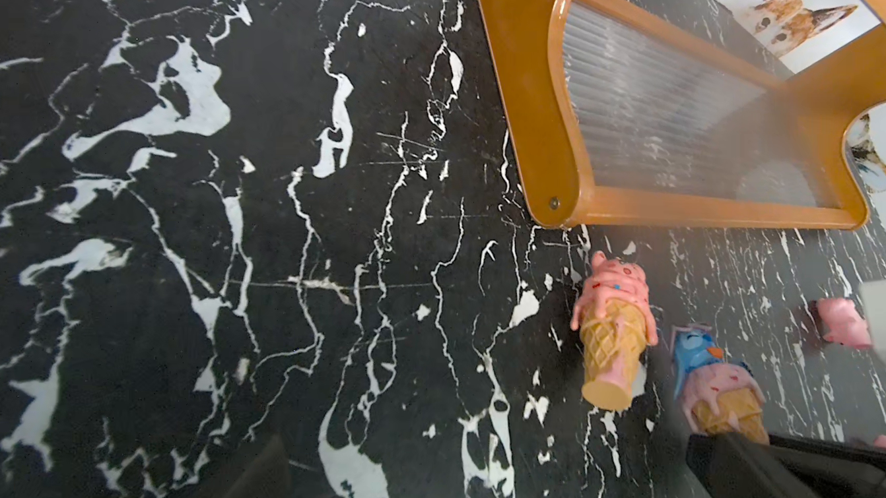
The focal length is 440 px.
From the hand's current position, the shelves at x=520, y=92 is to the right.
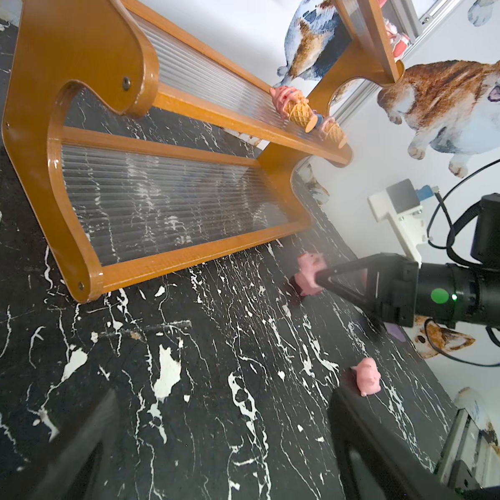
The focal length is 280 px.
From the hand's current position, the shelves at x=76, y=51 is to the left.
